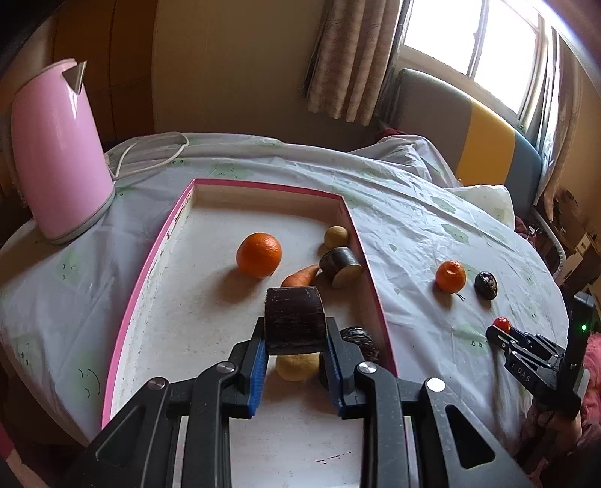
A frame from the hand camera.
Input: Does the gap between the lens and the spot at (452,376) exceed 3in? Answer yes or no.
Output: yes
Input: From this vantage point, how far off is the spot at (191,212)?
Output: 9.7in
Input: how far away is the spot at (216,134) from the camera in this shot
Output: 16.8in
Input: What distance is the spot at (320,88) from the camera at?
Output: 32.8in
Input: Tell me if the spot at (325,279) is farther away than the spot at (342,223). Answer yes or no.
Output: no
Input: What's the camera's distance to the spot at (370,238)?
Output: 11.0in
